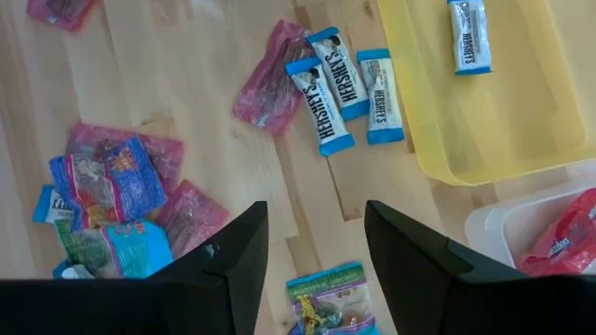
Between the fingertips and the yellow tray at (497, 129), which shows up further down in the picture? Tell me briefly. The fingertips are further down in the picture.
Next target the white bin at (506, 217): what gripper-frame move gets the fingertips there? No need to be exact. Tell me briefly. It needs 180 mm right, 84 mm down and 144 mm forward.
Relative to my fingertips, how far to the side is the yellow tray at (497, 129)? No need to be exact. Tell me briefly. Around 185 mm right.
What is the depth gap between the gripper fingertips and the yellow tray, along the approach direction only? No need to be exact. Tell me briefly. Approximately 190 mm.
